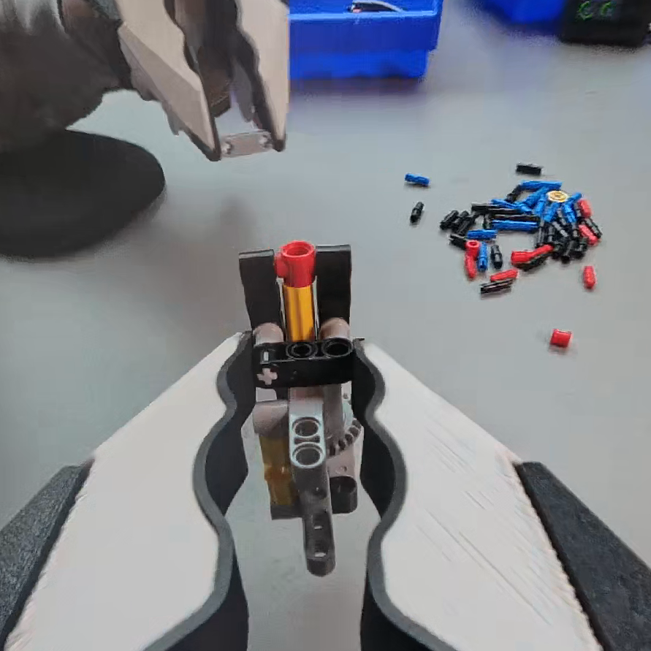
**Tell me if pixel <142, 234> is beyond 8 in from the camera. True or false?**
True

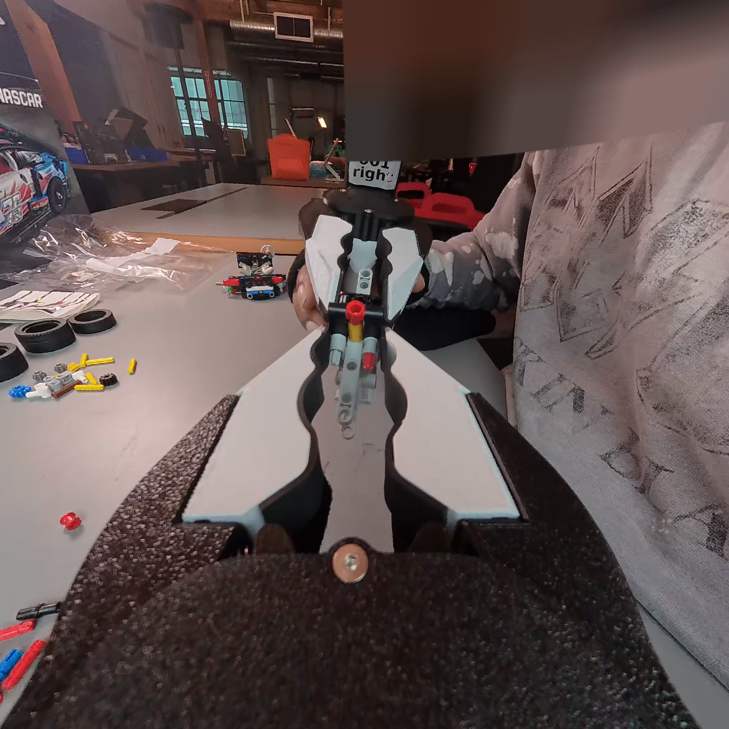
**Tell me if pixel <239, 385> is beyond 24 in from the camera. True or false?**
False

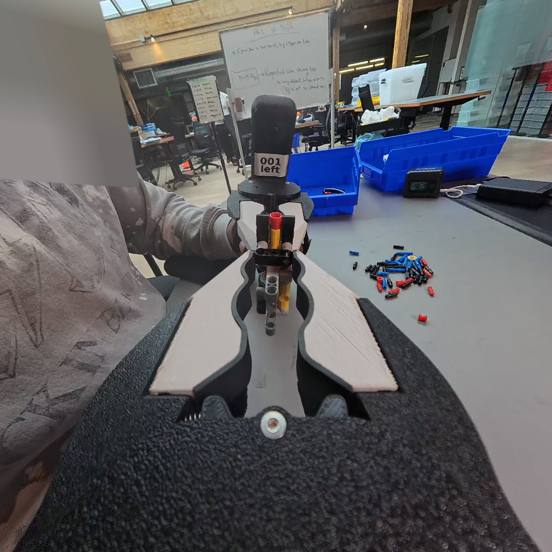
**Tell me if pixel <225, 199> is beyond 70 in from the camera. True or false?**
True

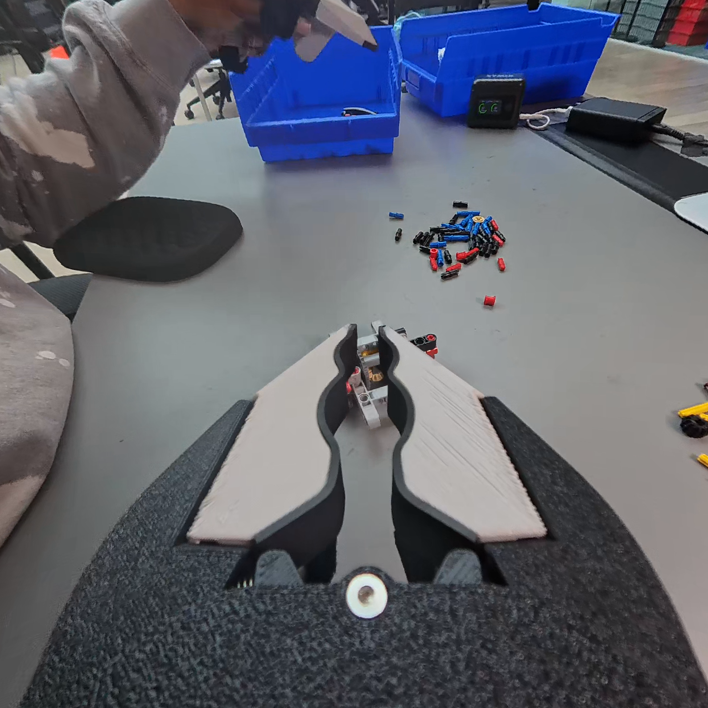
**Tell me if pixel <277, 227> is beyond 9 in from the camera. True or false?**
True

